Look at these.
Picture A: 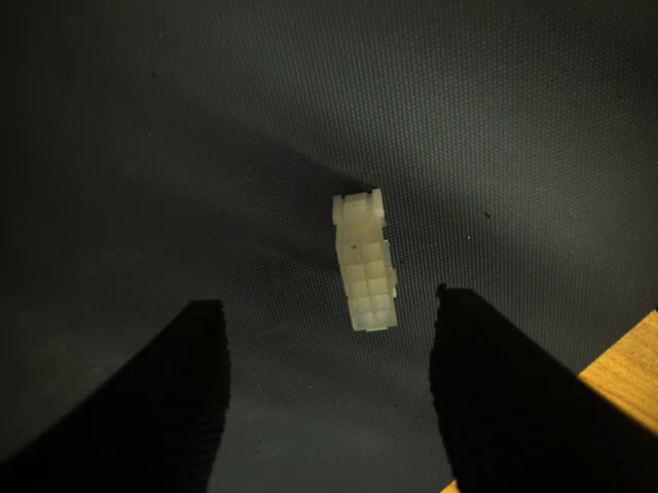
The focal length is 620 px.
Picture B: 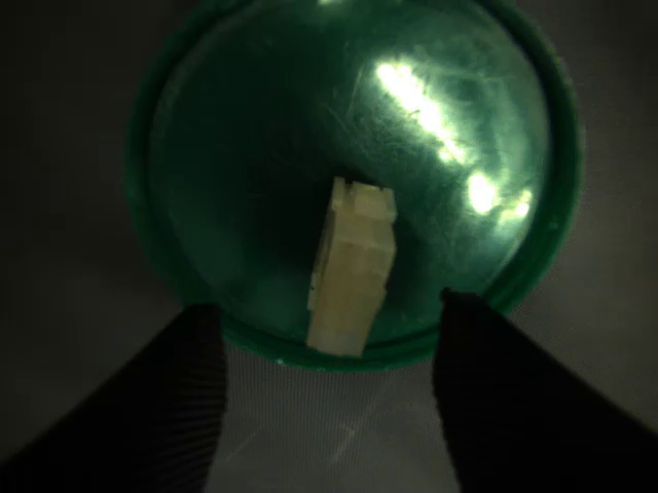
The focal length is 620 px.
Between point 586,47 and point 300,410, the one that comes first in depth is point 586,47.
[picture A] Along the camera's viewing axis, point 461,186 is 15.5 cm out.
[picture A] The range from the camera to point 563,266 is 16.5 cm.
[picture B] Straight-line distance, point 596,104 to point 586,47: 1.0 cm.
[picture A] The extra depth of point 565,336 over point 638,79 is 3.4 cm.
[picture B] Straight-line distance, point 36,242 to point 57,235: 0.5 cm.
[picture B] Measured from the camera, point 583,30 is 10.4 cm away.
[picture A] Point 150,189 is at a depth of 15.9 cm.
